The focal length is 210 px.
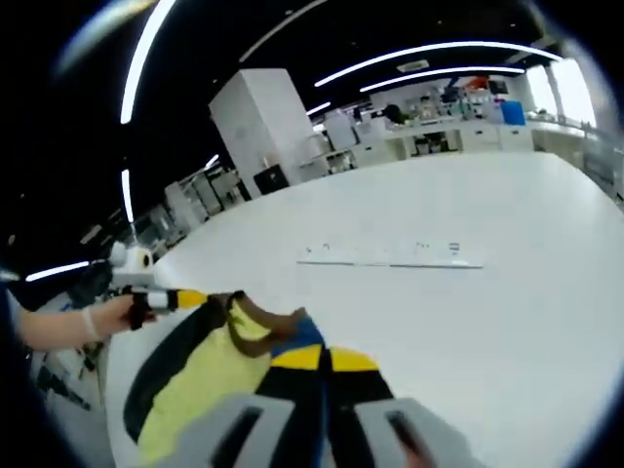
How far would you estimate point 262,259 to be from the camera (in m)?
0.405

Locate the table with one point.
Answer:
[507,244]

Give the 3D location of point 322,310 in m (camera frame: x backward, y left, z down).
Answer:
(-0.224, -0.001, 0.067)

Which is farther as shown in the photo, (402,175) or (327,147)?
(327,147)

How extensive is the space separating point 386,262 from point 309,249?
154 mm

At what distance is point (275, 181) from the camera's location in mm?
2506

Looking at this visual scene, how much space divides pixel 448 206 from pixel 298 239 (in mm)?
290

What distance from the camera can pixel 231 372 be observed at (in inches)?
6.68

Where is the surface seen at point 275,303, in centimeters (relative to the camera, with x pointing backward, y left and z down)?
(-26.8, 6.2, 7.2)

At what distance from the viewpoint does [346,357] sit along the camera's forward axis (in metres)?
0.094

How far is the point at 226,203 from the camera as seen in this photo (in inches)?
198.37

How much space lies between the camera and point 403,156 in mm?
2266

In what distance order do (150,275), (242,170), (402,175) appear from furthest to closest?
(242,170)
(402,175)
(150,275)

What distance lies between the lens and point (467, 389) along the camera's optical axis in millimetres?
89

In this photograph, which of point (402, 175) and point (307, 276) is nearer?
point (307, 276)

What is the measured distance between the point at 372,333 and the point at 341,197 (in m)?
0.417

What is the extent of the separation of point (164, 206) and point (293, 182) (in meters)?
4.417

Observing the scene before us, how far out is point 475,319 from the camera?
0.426 feet
